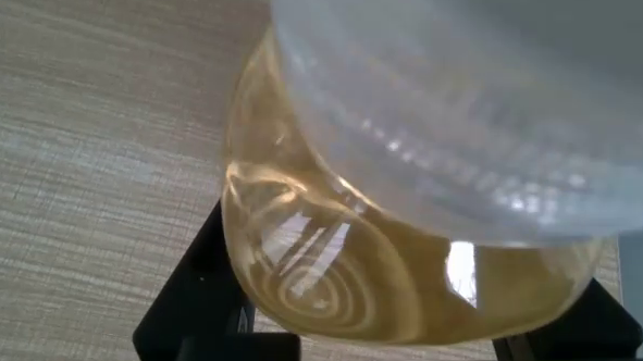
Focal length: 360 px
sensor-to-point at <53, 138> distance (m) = 0.20
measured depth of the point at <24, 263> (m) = 0.18
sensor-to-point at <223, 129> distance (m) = 0.21
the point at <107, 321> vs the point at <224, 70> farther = point at <224, 70>
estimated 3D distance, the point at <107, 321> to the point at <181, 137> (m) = 0.10
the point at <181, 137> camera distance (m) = 0.21
